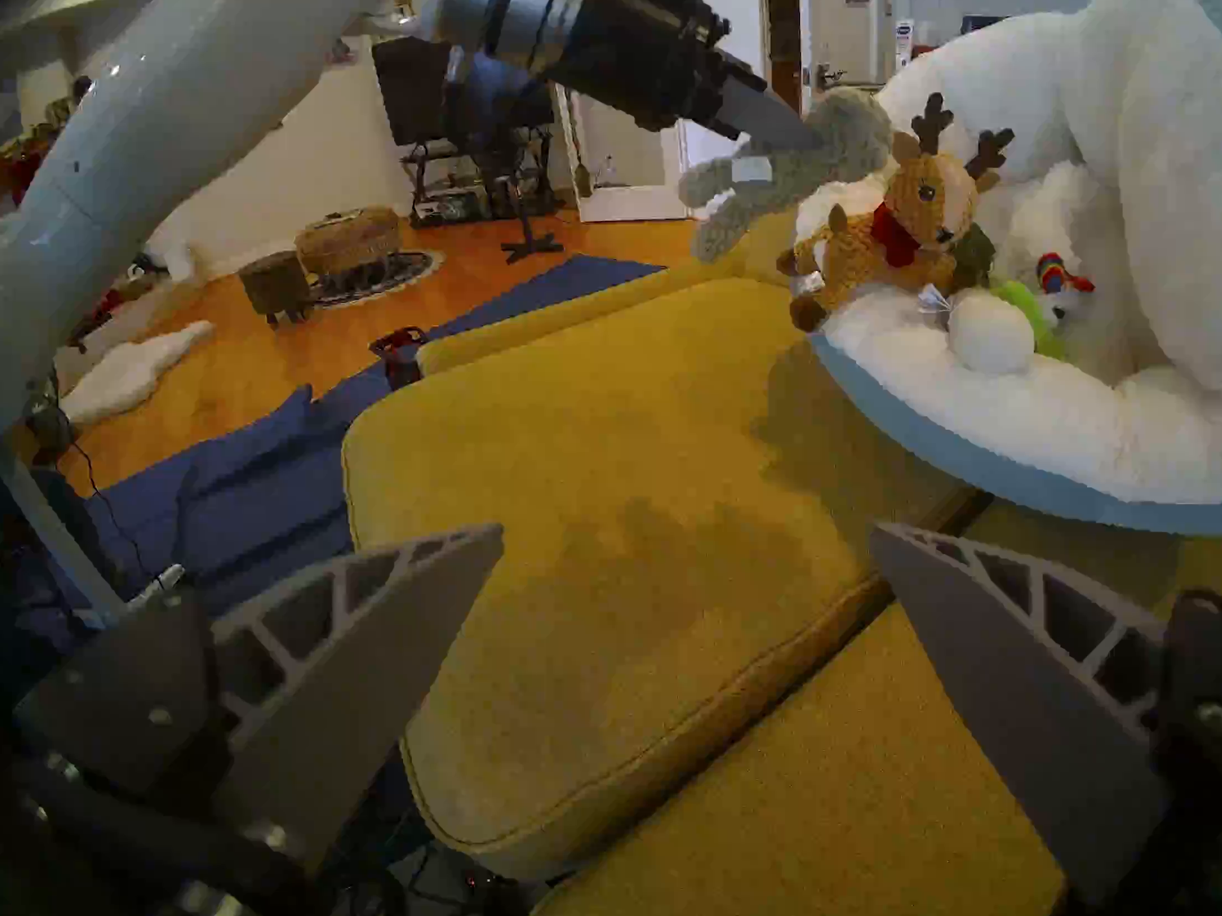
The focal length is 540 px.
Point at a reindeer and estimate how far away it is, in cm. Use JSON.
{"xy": [900, 246], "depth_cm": 41.3}
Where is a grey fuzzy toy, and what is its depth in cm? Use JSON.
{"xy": [851, 124], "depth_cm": 31.4}
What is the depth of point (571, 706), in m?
0.323
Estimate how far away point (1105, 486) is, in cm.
29.0
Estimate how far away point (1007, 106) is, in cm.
48.3
